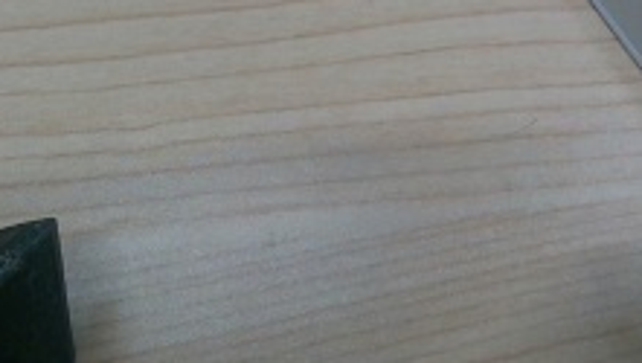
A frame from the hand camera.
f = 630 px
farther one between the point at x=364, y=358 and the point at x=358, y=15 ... The point at x=358, y=15
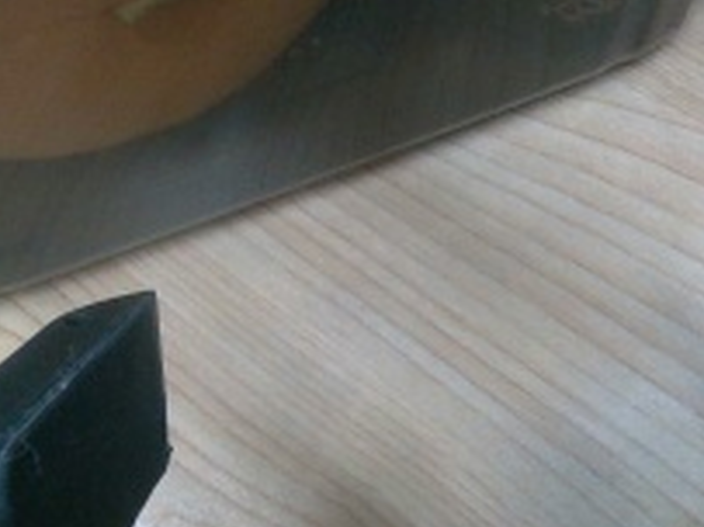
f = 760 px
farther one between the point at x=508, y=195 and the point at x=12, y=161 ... The point at x=508, y=195
